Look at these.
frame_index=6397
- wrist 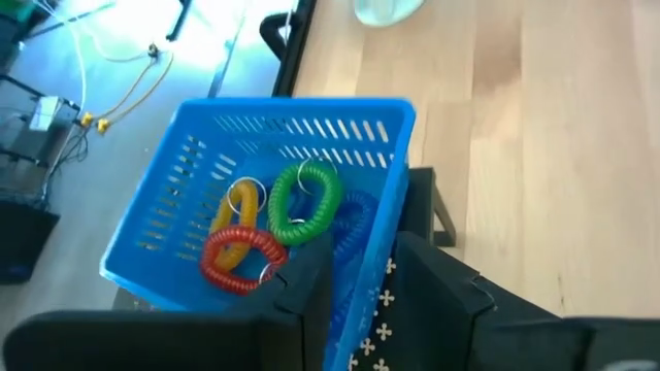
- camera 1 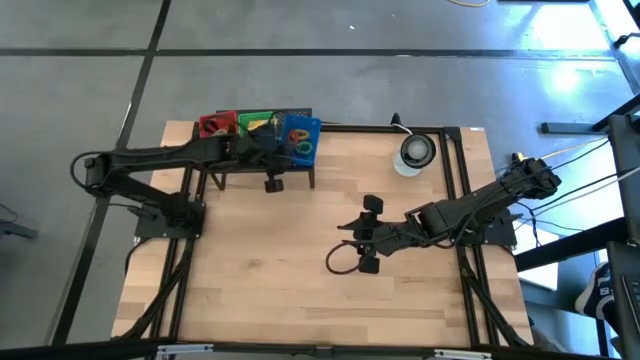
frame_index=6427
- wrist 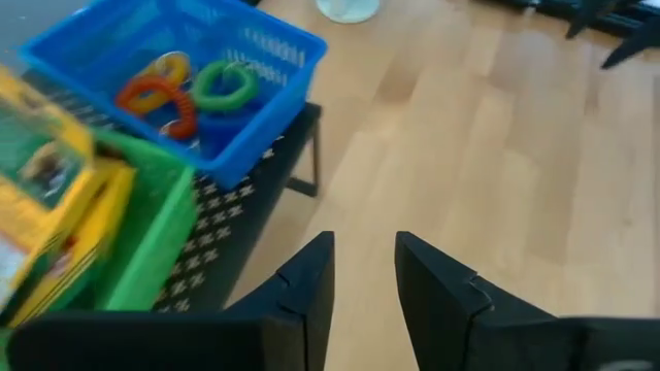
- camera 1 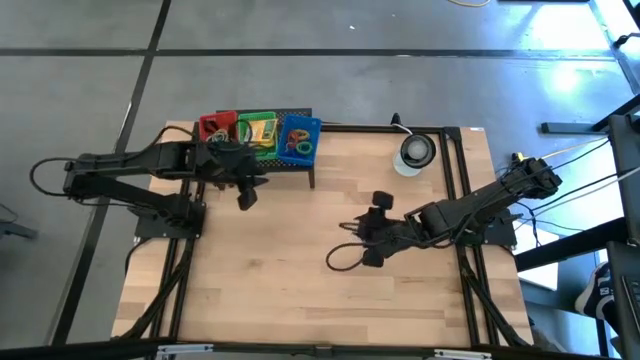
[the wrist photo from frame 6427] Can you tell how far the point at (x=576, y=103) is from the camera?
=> 0.48 meters.
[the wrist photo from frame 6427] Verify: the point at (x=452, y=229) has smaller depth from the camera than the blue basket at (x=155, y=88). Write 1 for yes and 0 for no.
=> 0
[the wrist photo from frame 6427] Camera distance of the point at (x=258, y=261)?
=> 0.36 meters.
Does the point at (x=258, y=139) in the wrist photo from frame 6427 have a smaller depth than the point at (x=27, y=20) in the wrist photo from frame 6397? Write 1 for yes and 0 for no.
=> 1
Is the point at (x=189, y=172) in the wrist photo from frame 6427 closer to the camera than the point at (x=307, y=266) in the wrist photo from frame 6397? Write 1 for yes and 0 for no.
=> 0
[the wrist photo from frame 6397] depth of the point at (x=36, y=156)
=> 2.52 meters.
